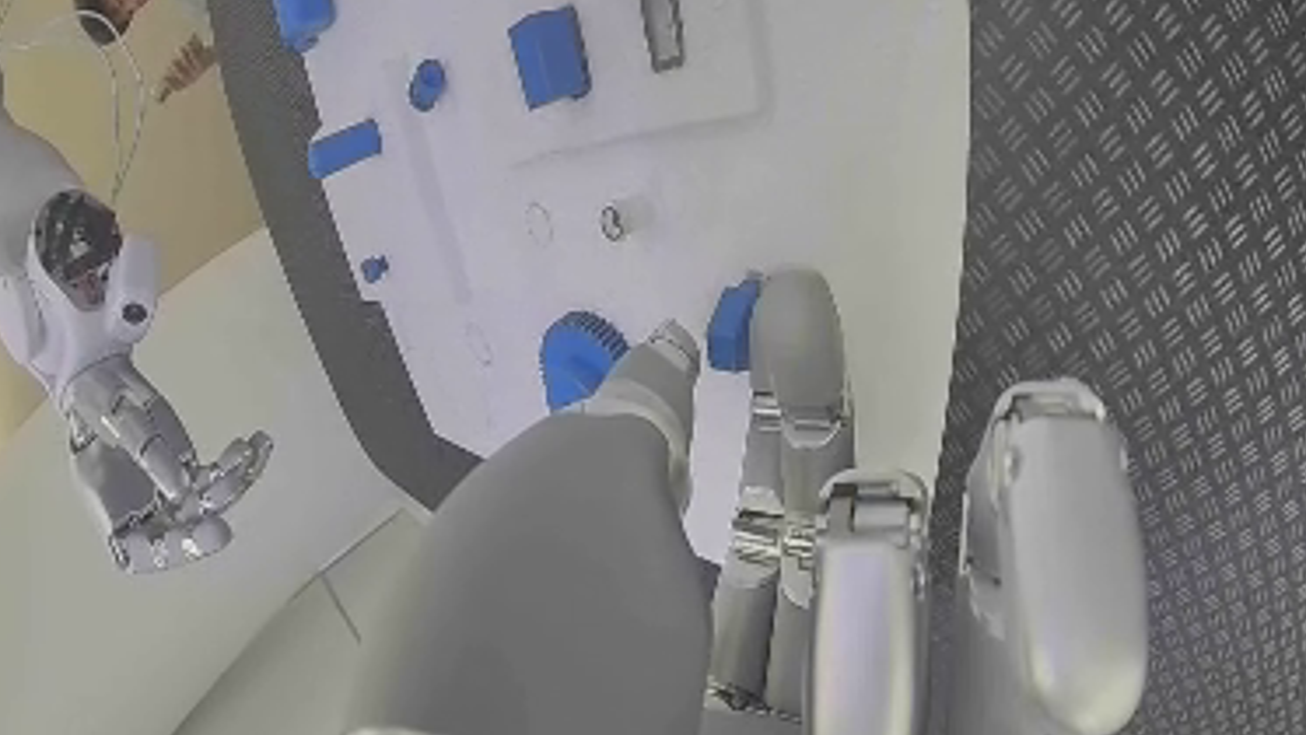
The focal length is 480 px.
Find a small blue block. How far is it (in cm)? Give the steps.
Location: (547, 47)
Endpoints: (539, 12), (561, 100)
Apparent span = √((561 − 539)² + (100 − 12)²) = 91 px
Physical span ≈ 2.3 cm
Distance = focal length × physical span / apparent span = 480 × 2.3 / 91 = 12.1 cm
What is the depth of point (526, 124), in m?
0.15
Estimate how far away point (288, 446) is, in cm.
123.7
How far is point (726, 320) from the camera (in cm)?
13.2
